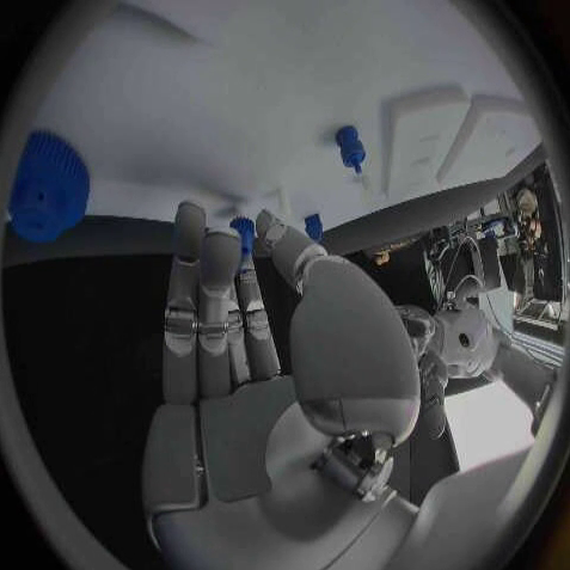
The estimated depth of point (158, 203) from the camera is 0.084 meters.
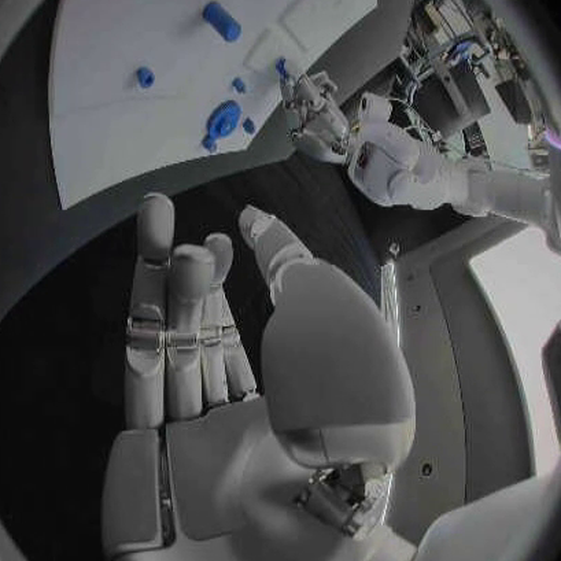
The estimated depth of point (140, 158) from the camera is 0.176 meters.
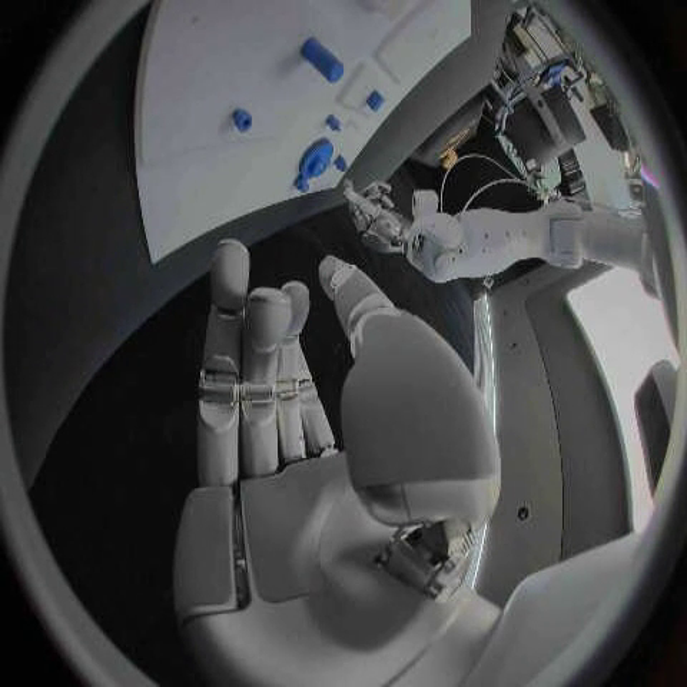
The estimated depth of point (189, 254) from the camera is 0.202 meters.
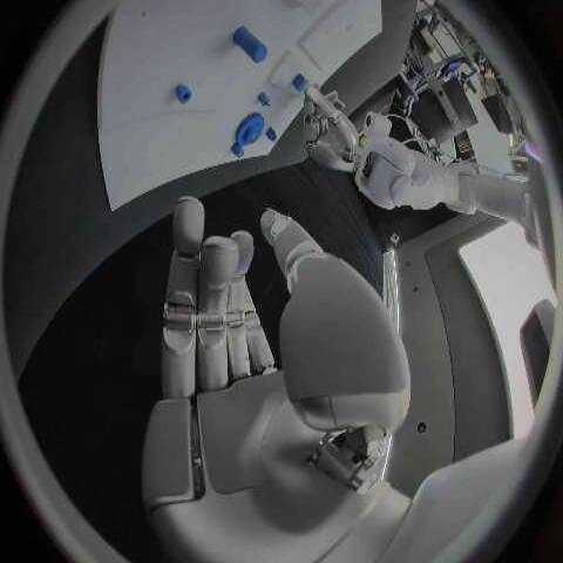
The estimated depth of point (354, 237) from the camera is 1.676 meters.
